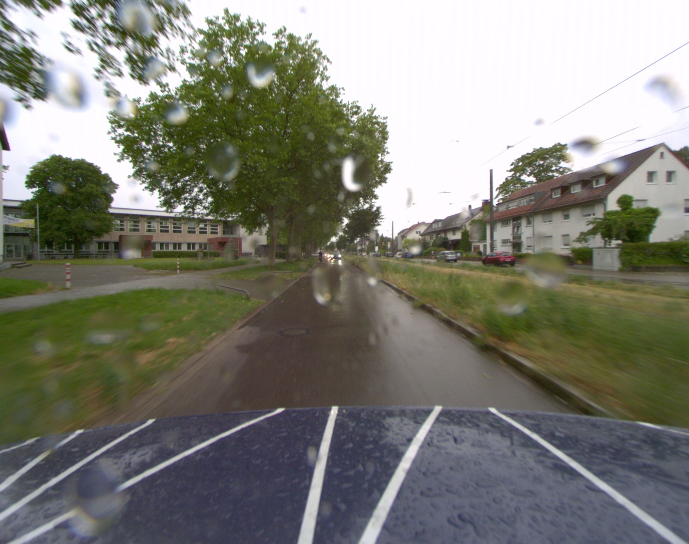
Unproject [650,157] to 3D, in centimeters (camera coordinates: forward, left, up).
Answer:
(2750, -2719, 1020)

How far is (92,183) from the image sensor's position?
138ft

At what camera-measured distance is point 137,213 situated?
54602 millimetres

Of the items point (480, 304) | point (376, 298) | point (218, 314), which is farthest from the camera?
point (376, 298)

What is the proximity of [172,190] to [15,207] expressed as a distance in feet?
139

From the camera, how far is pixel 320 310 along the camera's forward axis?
8751 mm

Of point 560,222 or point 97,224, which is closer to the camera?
point 560,222

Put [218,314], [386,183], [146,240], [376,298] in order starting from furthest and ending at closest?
[146,240] → [386,183] → [376,298] → [218,314]

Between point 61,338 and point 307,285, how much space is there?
33.0 ft

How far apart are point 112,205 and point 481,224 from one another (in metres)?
63.4

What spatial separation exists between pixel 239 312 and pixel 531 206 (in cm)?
4223

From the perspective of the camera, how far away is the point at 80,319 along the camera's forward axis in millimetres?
6382

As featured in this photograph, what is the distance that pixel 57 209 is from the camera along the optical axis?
1557 inches

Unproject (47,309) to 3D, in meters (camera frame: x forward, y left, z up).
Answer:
(7.27, 7.20, -0.90)

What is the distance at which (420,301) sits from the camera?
8.57m

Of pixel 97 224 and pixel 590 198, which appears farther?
pixel 97 224

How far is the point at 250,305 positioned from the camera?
363 inches

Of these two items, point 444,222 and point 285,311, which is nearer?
point 285,311

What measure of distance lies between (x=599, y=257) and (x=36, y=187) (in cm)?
6491

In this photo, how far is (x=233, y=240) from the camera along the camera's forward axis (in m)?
50.9

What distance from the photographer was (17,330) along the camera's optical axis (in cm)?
532

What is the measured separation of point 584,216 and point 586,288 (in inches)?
916

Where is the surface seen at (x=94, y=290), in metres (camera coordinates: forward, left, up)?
(11.48, 9.56, -0.72)
